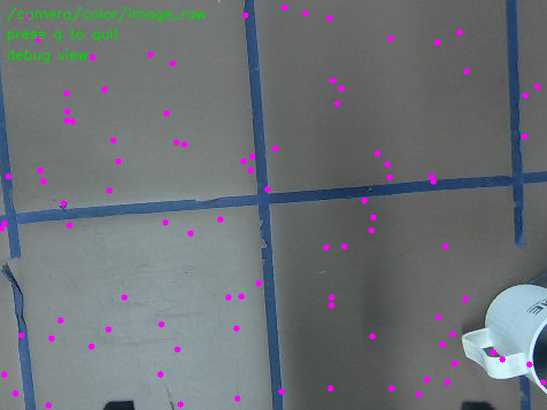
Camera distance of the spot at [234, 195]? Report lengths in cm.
50
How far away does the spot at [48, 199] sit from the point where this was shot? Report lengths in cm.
50
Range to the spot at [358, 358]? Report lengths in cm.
51
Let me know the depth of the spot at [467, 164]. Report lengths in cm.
51
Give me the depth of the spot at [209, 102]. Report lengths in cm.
50
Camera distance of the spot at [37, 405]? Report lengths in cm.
50
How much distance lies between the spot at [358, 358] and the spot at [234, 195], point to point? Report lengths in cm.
20
